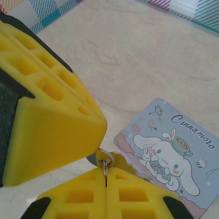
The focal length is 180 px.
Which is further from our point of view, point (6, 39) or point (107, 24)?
point (107, 24)

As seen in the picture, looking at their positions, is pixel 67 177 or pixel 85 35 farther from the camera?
pixel 85 35

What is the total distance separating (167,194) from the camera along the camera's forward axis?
0.066 m

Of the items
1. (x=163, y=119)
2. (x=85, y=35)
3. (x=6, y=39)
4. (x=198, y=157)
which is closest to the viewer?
(x=6, y=39)

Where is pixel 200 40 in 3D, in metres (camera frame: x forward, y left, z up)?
(0.498, -0.250, 0.190)

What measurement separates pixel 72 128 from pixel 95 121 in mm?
11

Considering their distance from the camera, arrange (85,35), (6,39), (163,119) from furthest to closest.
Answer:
(85,35) > (163,119) > (6,39)

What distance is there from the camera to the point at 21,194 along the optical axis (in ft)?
1.239

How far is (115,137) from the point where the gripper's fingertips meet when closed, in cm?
23.6

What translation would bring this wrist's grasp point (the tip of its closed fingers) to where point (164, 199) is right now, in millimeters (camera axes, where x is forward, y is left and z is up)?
(-30, -21, 4)

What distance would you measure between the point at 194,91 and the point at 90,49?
314 mm

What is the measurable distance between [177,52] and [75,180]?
495 mm

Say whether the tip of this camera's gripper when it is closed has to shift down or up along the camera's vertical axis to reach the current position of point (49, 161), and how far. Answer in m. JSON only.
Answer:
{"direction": "up", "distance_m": 0.017}

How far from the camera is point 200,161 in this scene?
0.289 meters

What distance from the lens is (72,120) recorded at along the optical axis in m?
0.060

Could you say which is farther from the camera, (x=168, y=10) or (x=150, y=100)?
(x=168, y=10)

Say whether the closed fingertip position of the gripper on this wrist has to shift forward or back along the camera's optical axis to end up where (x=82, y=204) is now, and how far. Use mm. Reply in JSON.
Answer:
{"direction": "back", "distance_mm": 32}

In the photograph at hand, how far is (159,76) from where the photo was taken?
1.519 feet

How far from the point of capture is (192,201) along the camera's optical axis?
0.266m

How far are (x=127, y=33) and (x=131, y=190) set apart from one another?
0.552 metres

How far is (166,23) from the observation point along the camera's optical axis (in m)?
0.547

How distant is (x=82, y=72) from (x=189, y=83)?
11.11 inches

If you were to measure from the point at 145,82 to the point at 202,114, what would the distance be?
15.1 cm

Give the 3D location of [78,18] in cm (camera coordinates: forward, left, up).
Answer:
(62.4, 10.8, 32.2)

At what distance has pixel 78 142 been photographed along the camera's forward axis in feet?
0.224

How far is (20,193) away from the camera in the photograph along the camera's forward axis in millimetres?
379

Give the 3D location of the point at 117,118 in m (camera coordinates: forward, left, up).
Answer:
(0.427, -0.019, -0.021)
